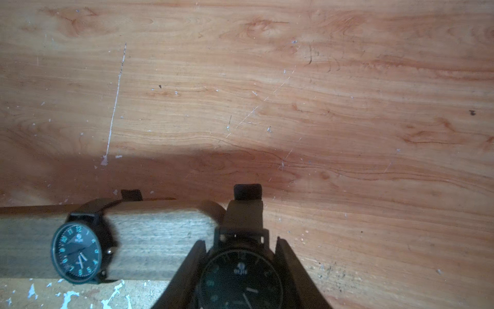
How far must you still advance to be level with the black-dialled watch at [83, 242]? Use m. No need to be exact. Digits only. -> 0.02
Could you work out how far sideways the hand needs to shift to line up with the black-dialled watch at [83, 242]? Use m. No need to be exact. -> 0.11 left
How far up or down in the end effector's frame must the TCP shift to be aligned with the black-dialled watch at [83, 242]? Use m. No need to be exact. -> 0.02 down
